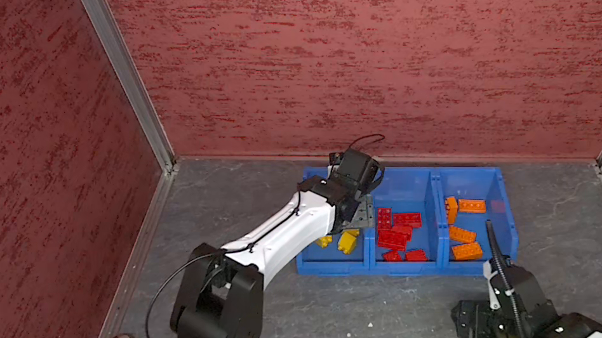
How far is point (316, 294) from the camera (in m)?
0.99
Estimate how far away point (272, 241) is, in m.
0.58
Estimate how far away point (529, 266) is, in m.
1.04
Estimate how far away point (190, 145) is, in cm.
125.0
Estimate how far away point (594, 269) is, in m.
1.03
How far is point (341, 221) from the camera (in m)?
0.71
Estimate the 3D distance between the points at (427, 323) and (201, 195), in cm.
64.9
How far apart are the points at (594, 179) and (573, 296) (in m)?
0.37
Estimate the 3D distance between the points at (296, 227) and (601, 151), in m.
0.98
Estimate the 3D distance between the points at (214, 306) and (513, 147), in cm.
94.1
